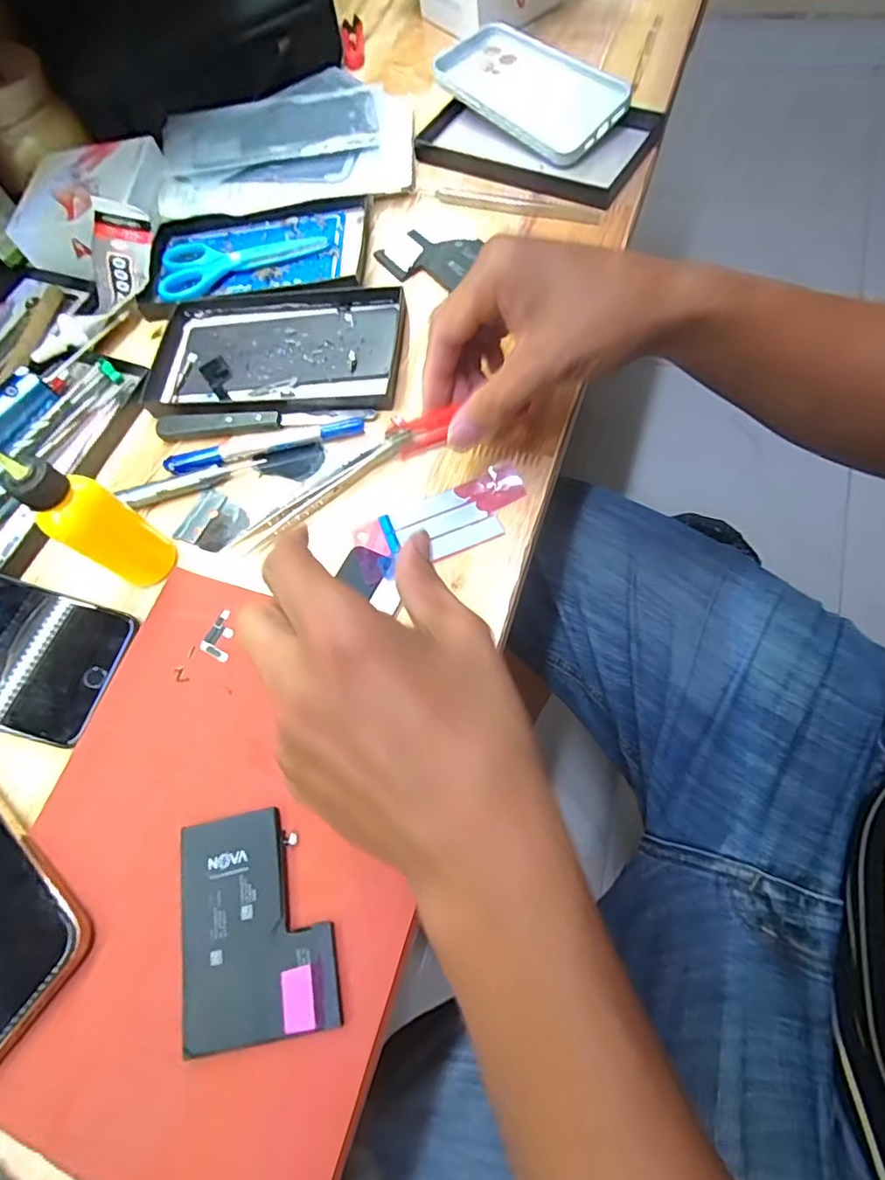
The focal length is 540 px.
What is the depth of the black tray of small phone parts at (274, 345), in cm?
38.4
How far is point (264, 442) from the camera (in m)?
0.342
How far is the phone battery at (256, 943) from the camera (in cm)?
23.4
